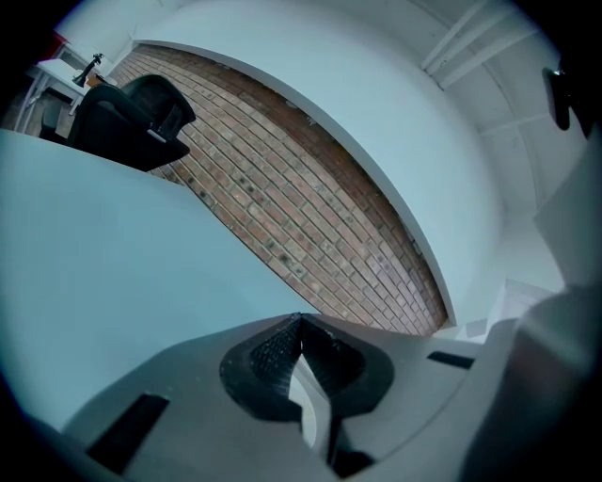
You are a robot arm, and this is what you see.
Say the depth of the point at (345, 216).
0.717 meters.
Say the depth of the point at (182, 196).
0.489 meters.
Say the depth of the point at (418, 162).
0.584 meters.
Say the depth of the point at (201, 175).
0.614 meters.
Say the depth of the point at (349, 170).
0.694 meters.
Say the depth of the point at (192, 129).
0.572 meters.
